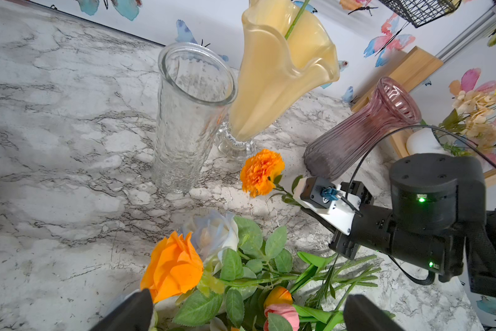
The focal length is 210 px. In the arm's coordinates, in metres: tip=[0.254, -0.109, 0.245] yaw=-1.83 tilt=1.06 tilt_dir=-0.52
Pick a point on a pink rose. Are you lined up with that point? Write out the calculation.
Pink rose: pixel (291, 312)
Going straight down, the gripper lands at: (186, 311)
Offset right in the image ≈ 0.114 m
Offset up in the image ≈ -0.001 m
Image right, in the arm's axes = (cos(yaw), sin(yaw)) = (cos(-1.83), sin(-1.83)) = (-0.256, -0.967)
Image up, in the arm's axes = (-sin(yaw), cos(yaw)) = (0.967, -0.256)
Move = offset right × image right + offset up × image up = 0.114 × (-0.256, -0.967) + (-0.001) × (0.967, -0.256) = (-0.030, -0.110) m
Goal = tip + move = (0.254, -0.109) + (-0.030, -0.110) = (0.224, -0.219) m
Distance to move = √((-0.030)² + (-0.110)²) = 0.114 m
Lined up (within 0.02 m)? 0.114 ≥ 0.02, so no
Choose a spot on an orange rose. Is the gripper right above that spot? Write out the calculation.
Orange rose: pixel (173, 275)
Going straight down, the gripper lands at: (186, 311)
Offset right in the image ≈ -0.020 m
Offset up in the image ≈ 0.028 m
Image right, in the arm's axes = (cos(yaw), sin(yaw)) = (cos(-1.83), sin(-1.83)) = (-0.256, -0.967)
Image up, in the arm's axes = (-sin(yaw), cos(yaw)) = (0.967, -0.256)
Move = offset right × image right + offset up × image up = -0.020 × (-0.256, -0.967) + 0.028 × (0.967, -0.256) = (0.032, 0.012) m
Goal = tip + move = (0.254, -0.109) + (0.032, 0.012) = (0.286, -0.097) m
Distance to move = √(0.032² + 0.012²) = 0.034 m
Lined up (within 0.02 m)? 0.034 ≥ 0.02, so no
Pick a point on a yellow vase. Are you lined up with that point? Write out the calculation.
Yellow vase: pixel (285, 67)
Going straight down, the gripper lands at: (186, 311)
Offset right in the image ≈ 0.051 m
Offset up in the image ≈ 0.218 m
Image right, in the arm's axes = (cos(yaw), sin(yaw)) = (cos(-1.83), sin(-1.83)) = (-0.256, -0.967)
Image up, in the arm's axes = (-sin(yaw), cos(yaw)) = (0.967, -0.256)
Move = offset right × image right + offset up × image up = 0.051 × (-0.256, -0.967) + 0.218 × (0.967, -0.256) = (0.198, -0.105) m
Goal = tip + move = (0.254, -0.109) + (0.198, -0.105) = (0.452, -0.214) m
Distance to move = √(0.198² + (-0.105)²) = 0.224 m
Lined up (within 0.02 m)? 0.224 ≥ 0.02, so no
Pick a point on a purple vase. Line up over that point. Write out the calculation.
Purple vase: pixel (332, 153)
Going straight down, the gripper lands at: (186, 311)
Offset right in the image ≈ 0.257 m
Offset up in the image ≈ 0.266 m
Image right, in the arm's axes = (cos(yaw), sin(yaw)) = (cos(-1.83), sin(-1.83)) = (-0.256, -0.967)
Image up, in the arm's axes = (-sin(yaw), cos(yaw)) = (0.967, -0.256)
Move = offset right × image right + offset up × image up = 0.257 × (-0.256, -0.967) + 0.266 × (0.967, -0.256) = (0.191, -0.317) m
Goal = tip + move = (0.254, -0.109) + (0.191, -0.317) = (0.445, -0.426) m
Distance to move = √(0.191² + (-0.317)²) = 0.370 m
Lined up before the move (within 0.02 m)? 0.370 ≥ 0.02, so no
